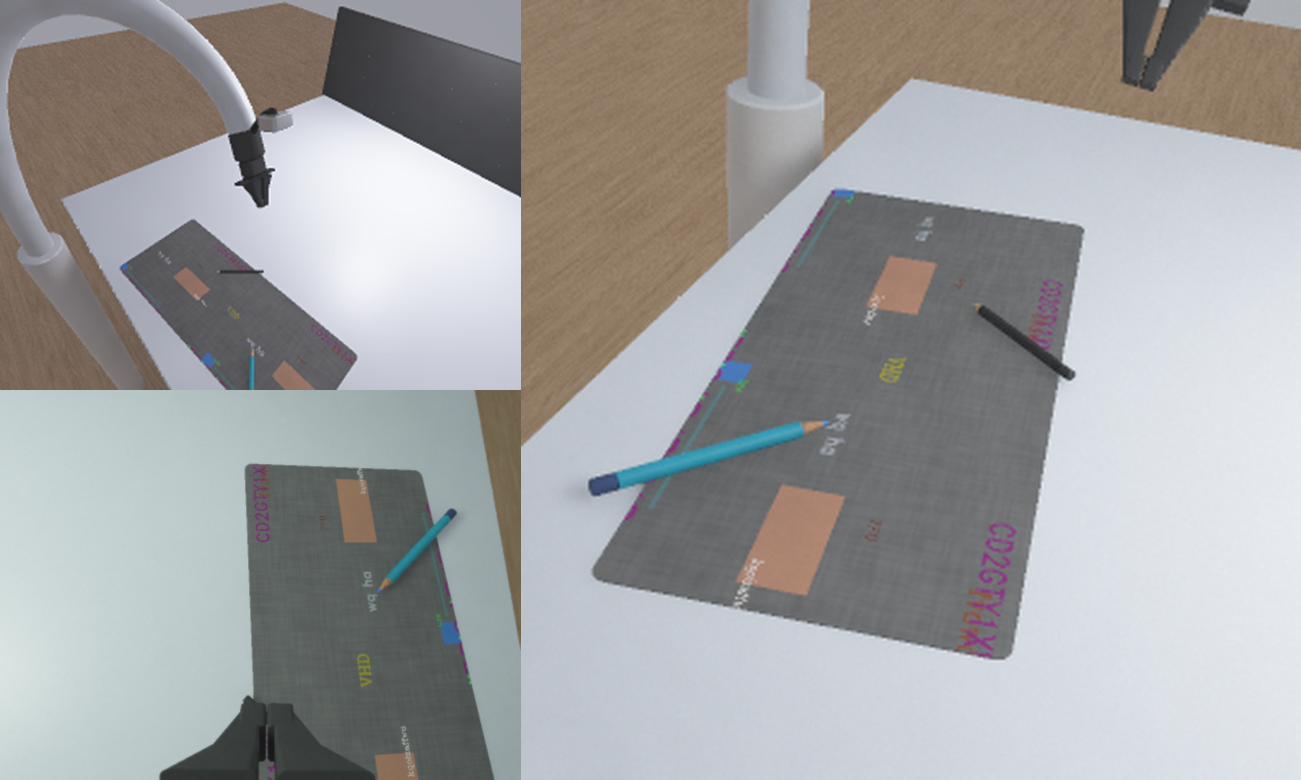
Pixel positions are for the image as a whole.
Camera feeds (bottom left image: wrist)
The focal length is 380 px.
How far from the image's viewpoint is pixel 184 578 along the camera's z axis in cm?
35.9

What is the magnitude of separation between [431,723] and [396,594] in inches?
4.83

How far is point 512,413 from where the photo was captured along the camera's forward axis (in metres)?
1.854

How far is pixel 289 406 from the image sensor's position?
452 millimetres

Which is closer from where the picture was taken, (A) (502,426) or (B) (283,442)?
(B) (283,442)

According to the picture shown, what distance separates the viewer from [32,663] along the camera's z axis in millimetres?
316

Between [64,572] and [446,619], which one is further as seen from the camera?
[446,619]

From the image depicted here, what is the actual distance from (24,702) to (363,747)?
282 millimetres

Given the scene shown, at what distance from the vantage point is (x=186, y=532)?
0.377 meters

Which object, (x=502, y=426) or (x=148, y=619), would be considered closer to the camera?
(x=148, y=619)

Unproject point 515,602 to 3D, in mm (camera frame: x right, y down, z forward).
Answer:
(991, 69, 1473)

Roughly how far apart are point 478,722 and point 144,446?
0.428m

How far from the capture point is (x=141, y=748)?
11.95 inches

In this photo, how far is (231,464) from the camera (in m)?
0.412

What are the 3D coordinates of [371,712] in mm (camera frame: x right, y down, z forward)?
(98, 113, 335)

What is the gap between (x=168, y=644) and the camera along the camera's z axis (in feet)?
1.100

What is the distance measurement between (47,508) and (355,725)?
13.87 inches
